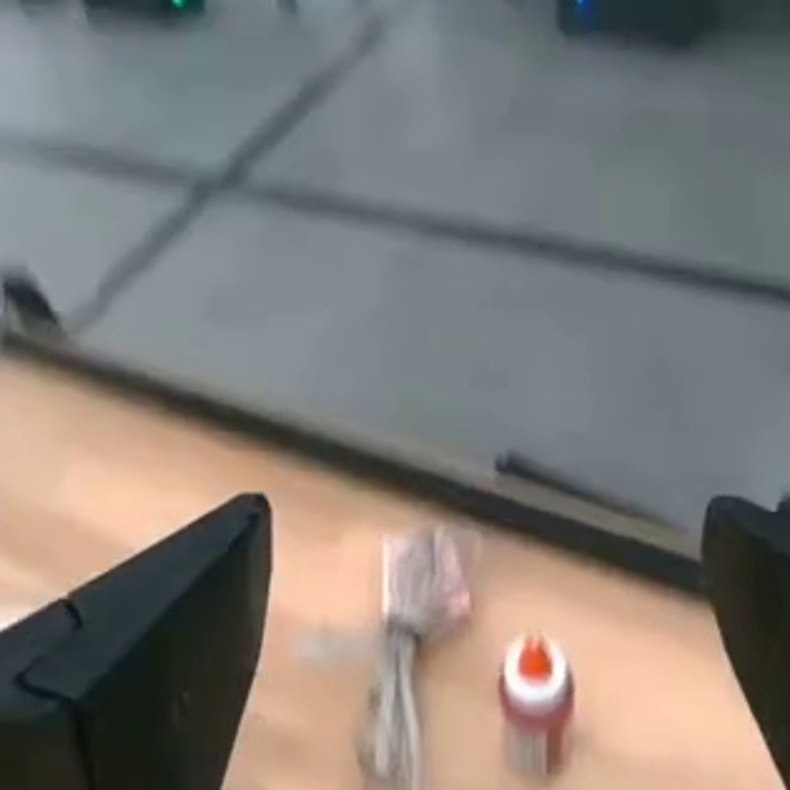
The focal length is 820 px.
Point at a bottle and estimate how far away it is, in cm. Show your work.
Pixel: (537, 678)
Edges: (502, 707), (573, 707)
Span in pixels = 573 − 502 = 71 px
True span ≈ 3.1 cm
Distance from the camera = focal length × true span / span in pixels = 820 × 3.1 / 71 = 35.8 cm
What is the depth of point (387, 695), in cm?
43.7
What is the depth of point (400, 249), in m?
2.00
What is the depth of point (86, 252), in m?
2.18
